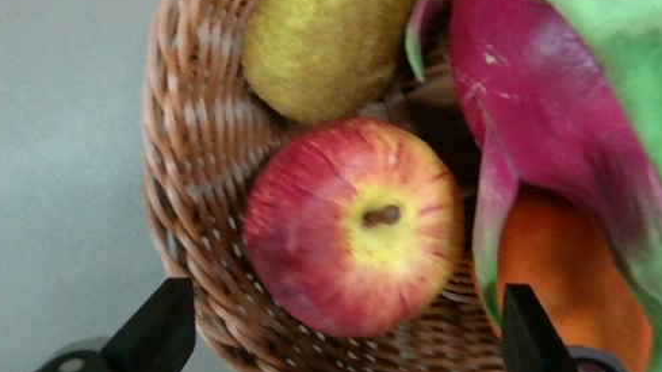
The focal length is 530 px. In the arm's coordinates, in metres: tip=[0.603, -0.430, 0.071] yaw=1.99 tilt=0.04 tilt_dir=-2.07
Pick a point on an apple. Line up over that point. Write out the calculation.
Apple: pixel (355, 227)
Where the gripper would land: (348, 313)
Offset right in the picture ≈ 0.003 m
Offset up in the picture ≈ 0.028 m
Picture right, in the arm's axes = (cos(yaw), sin(yaw)) = (cos(1.99), sin(1.99)) = (-0.407, 0.913)
Picture up, in the arm's axes = (-sin(yaw), cos(yaw)) = (-0.913, -0.407)
Move = offset right × picture right + offset up × picture up = 0.003 × (-0.407, 0.913) + 0.028 × (-0.913, -0.407) = (-0.027, -0.009) m
Target = tip + move = (0.603, -0.430) + (-0.027, -0.009) = (0.576, -0.439) m
Distance to move = √((-0.027)² + (-0.009)²) = 0.028 m
Lined up before moving (within 0.02 m)? 0.028 ≥ 0.02, so no
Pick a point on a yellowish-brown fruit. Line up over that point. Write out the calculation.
Yellowish-brown fruit: pixel (325, 29)
Where the gripper would land: (348, 313)
Offset right in the picture ≈ -0.006 m
Offset up in the picture ≈ 0.089 m
Picture right, in the arm's axes = (cos(yaw), sin(yaw)) = (cos(1.99), sin(1.99)) = (-0.407, 0.913)
Picture up, in the arm's axes = (-sin(yaw), cos(yaw)) = (-0.913, -0.407)
Move = offset right × picture right + offset up × picture up = -0.006 × (-0.407, 0.913) + 0.089 × (-0.913, -0.407) = (-0.079, -0.042) m
Target = tip + move = (0.603, -0.430) + (-0.079, -0.042) = (0.524, -0.472) m
Distance to move = √((-0.079)² + (-0.042)²) = 0.089 m
Lined up before moving (within 0.02 m)? 0.089 ≥ 0.02, so no
